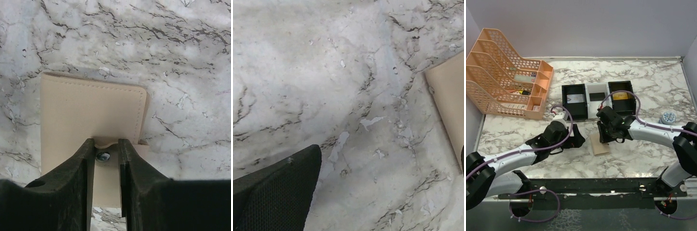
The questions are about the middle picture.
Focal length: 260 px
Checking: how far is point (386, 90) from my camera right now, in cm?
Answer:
19
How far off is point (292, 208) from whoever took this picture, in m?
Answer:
0.12
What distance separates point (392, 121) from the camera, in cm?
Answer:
19
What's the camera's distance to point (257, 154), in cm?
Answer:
17
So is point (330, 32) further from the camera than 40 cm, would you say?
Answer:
no
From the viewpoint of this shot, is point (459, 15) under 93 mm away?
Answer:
no
